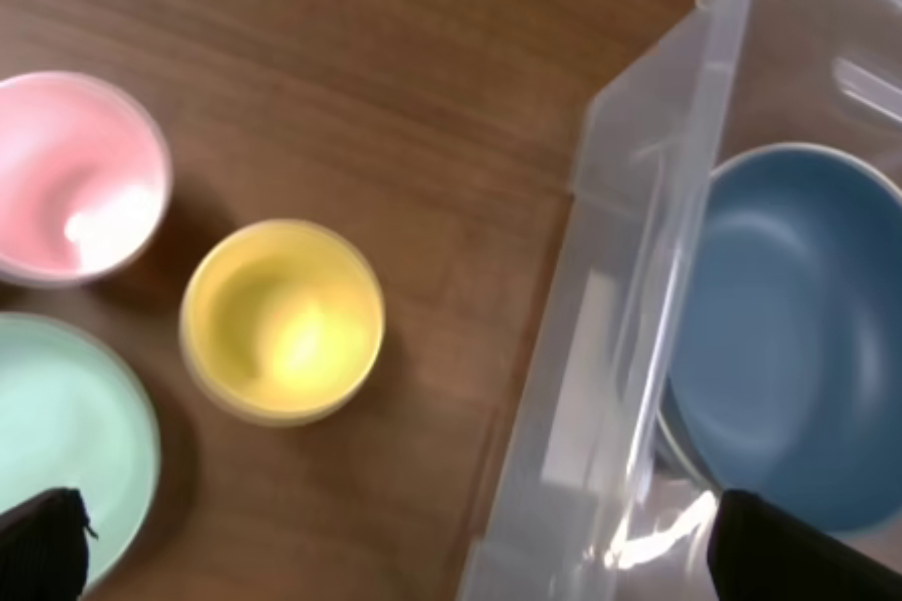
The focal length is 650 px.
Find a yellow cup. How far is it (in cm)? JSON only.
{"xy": [284, 300], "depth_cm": 33.3}
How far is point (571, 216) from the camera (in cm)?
37.2
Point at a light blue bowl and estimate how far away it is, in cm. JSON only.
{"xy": [814, 368], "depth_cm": 39.0}
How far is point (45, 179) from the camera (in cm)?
30.2
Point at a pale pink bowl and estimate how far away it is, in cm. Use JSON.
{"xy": [51, 155], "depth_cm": 29.0}
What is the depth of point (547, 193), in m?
0.383
